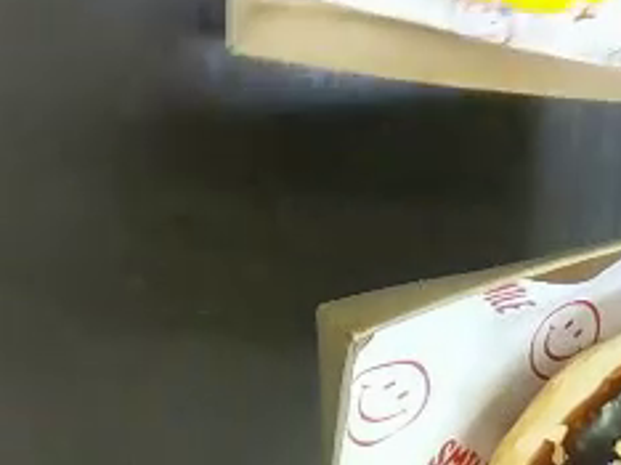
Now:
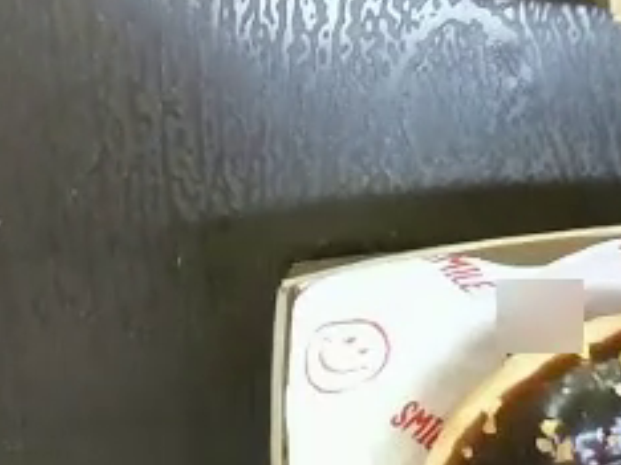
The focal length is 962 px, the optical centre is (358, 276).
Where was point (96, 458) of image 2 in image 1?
out of view
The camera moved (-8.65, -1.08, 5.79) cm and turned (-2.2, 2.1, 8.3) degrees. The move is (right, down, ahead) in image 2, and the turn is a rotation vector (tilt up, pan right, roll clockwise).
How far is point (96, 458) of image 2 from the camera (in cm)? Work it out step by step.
Same point in image 1: out of view, so can't triangulate
Depth ≈ 19.9 cm
